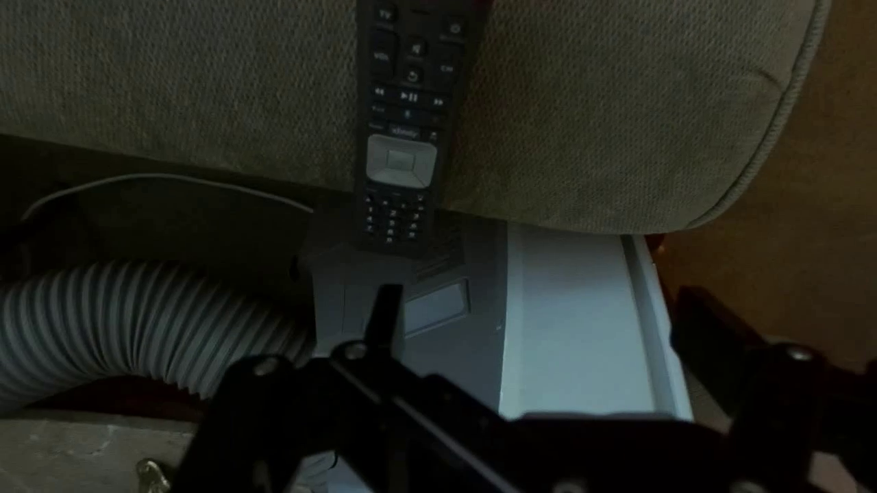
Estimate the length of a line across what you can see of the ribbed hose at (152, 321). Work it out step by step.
Physical size: about 12.1 cm
Endpoints: (148, 263), (157, 379)
Size in the image = sqrt((157 - 148)^2 + (379 - 263)^2) = 116 px
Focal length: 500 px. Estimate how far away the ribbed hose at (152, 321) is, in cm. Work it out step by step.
Depth = focal length * physical size / size in the image = 500 * 12.1 / 116 = 52.2 cm
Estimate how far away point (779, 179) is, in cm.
108.2
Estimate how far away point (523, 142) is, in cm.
26.9
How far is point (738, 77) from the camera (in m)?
0.254
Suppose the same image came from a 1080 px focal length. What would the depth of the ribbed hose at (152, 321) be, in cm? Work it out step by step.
Depth = focal length * physical size / size in the image = 1080 * 12.1 / 116 = 112.7 cm
